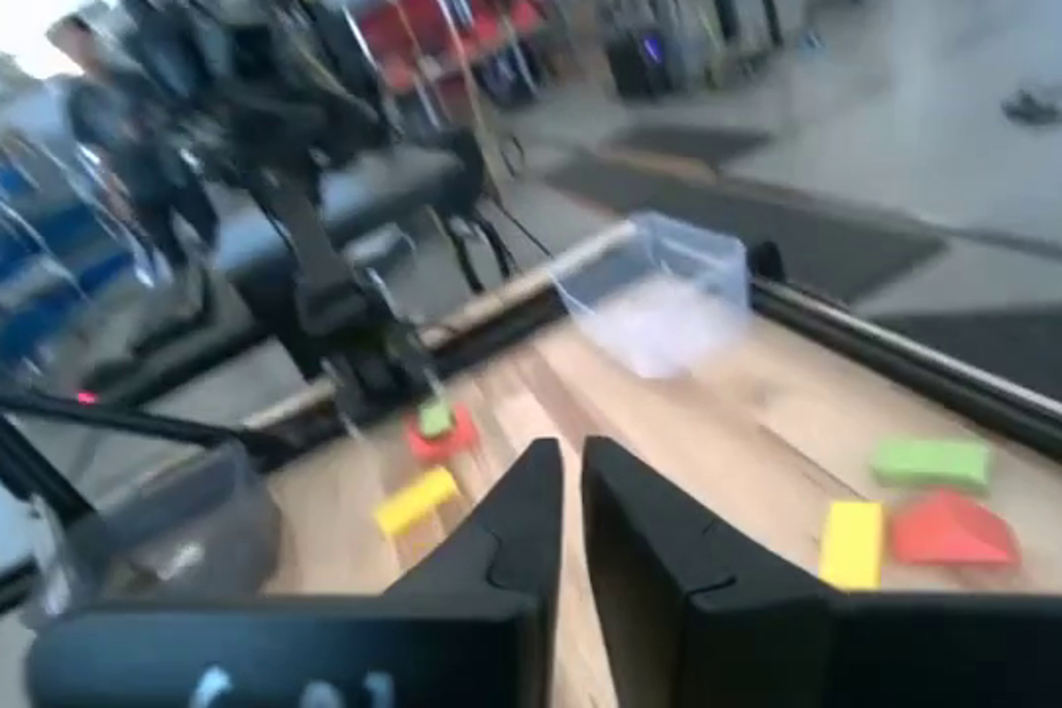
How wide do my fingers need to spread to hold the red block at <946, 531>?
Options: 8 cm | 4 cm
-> 4 cm
